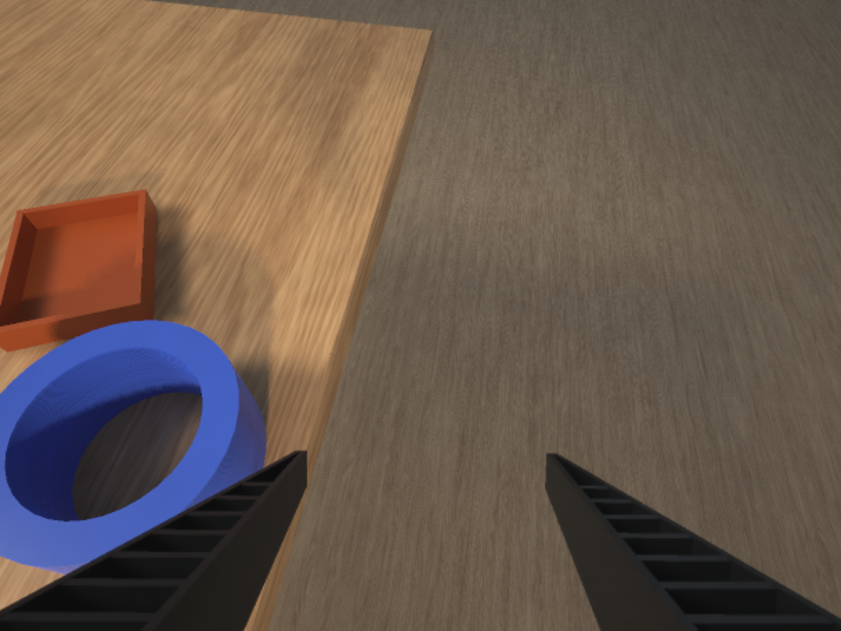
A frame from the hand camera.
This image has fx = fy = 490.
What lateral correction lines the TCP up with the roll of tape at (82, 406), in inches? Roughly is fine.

Just about 7 inches left.

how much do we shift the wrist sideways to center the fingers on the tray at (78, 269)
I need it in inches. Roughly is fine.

Probably 9 inches left.

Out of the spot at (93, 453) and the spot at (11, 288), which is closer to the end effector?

The closer one is the spot at (93, 453).

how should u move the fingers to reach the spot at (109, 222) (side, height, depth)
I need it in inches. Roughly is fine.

Go 9 inches left, 3 inches up and 8 inches forward.

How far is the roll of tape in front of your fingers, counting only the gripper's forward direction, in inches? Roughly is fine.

4 inches or so.

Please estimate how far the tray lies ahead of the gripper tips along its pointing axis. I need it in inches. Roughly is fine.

Still 7 inches.

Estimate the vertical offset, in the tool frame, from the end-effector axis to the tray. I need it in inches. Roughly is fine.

The tray is 2 inches up.

